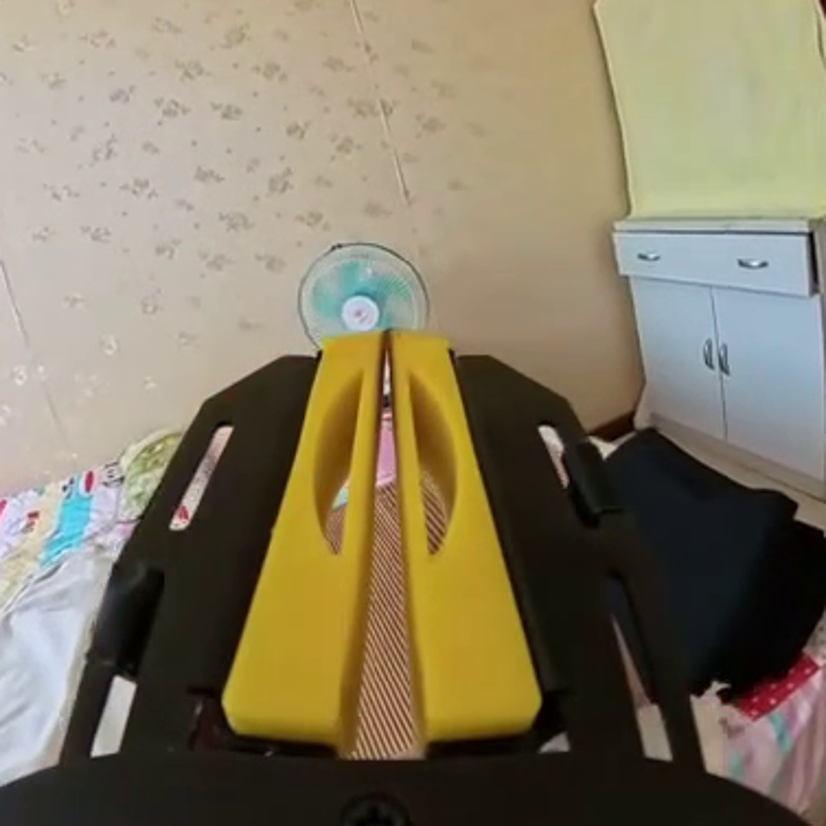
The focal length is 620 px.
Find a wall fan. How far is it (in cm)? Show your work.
Position in the image: (349, 290)
Edges: (299, 298), (421, 281)
Size in the image = √((421 - 299)² + (298 - 281)²) = 123 px
True size ≈ 34.2 cm
Distance = focal length × true size / size in the image = 620 × 34.2 / 123 = 172.4 cm
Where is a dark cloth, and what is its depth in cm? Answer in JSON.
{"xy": [743, 583], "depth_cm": 50.0}
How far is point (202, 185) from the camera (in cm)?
185.6
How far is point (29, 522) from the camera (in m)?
1.601
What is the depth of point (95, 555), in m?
1.301
